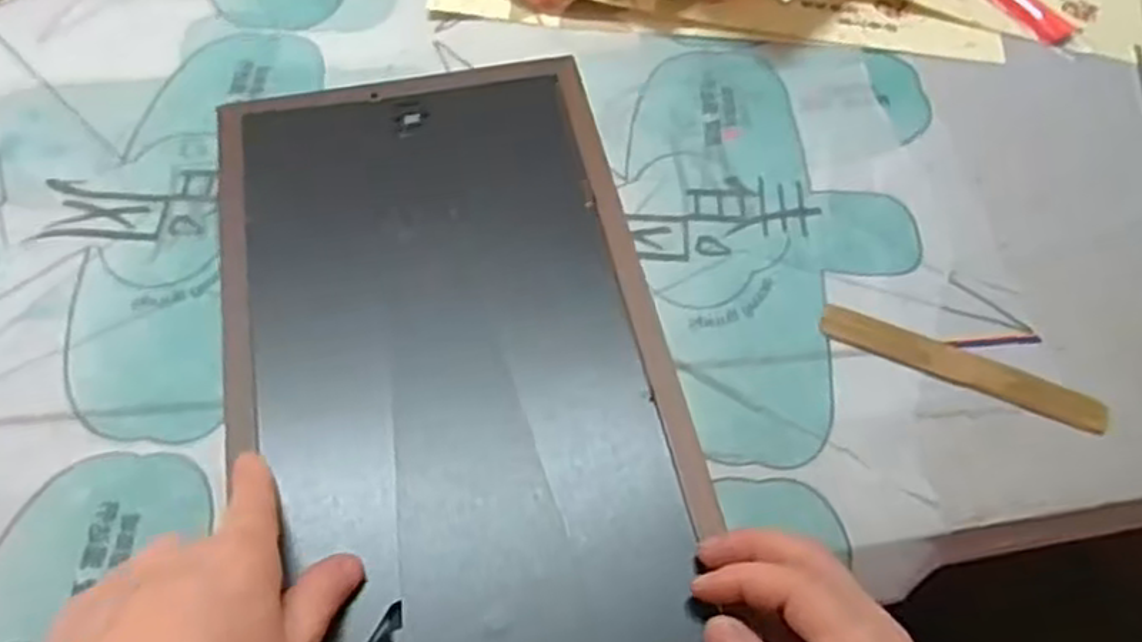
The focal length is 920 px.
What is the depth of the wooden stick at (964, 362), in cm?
47.8
